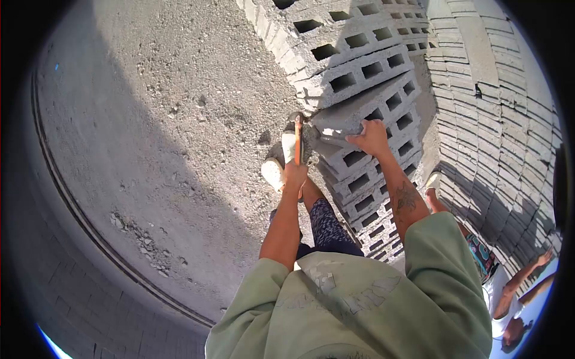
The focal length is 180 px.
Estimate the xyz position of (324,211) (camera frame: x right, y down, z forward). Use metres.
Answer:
(0.136, 0.076, 0.655)

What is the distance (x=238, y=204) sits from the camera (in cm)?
109.5

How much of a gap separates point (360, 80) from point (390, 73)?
0.396 ft

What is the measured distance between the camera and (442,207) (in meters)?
1.138

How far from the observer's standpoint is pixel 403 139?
529mm

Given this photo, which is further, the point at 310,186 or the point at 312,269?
the point at 310,186

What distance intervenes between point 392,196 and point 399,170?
0.193 feet

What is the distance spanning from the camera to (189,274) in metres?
1.354

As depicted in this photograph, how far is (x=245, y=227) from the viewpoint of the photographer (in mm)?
1183

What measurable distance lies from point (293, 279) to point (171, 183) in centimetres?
98.1

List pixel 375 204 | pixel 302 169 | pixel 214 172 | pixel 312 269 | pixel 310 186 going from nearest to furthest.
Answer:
pixel 312 269, pixel 302 169, pixel 375 204, pixel 310 186, pixel 214 172

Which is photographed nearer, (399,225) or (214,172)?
(399,225)

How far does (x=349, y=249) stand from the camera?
1.866ft

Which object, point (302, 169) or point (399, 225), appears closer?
point (399, 225)

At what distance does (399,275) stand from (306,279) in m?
0.180

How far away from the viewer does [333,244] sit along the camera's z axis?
559 mm

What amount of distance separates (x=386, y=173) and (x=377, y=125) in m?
0.121

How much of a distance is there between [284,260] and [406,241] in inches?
10.30

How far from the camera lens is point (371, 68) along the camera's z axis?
0.412m

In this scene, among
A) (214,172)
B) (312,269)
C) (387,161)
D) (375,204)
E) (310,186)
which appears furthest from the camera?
(214,172)

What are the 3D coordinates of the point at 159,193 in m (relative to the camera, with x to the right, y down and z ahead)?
(-0.816, 0.021, 0.975)

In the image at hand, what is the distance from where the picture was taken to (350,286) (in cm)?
23.8

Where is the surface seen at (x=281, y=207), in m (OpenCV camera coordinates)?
(-0.013, 0.047, 0.486)
